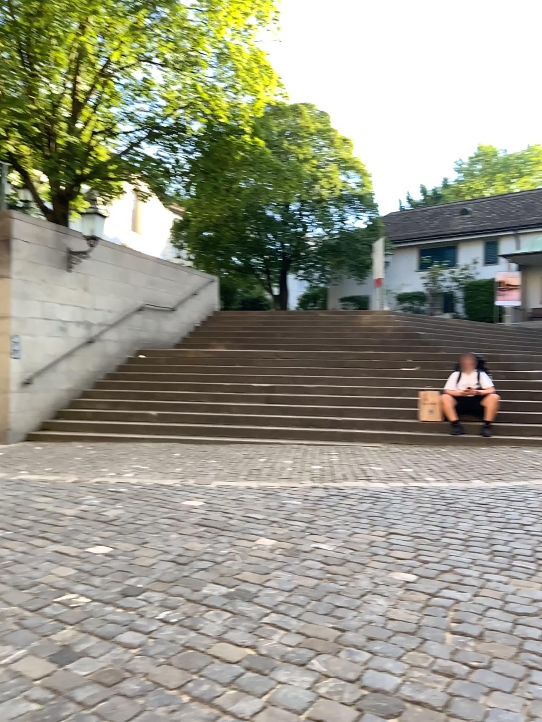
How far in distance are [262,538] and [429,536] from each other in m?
1.17

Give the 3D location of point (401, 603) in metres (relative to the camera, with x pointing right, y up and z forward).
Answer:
(0.66, -1.26, 3.03)

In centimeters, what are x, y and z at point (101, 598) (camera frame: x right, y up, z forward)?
(-89, -129, 316)

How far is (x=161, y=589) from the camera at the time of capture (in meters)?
3.25

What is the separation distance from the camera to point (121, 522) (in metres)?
4.68

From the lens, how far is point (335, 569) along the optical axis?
355cm

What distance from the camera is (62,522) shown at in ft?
15.5

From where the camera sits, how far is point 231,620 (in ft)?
9.34

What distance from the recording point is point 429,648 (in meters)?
2.56

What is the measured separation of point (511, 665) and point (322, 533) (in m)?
2.02

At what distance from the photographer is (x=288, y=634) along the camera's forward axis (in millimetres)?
2689

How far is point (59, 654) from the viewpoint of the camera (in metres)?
2.57

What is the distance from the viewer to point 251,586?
3.27 m

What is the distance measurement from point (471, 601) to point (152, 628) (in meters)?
1.58

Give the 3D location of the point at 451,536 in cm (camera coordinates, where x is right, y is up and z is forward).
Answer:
(127, -128, 420)
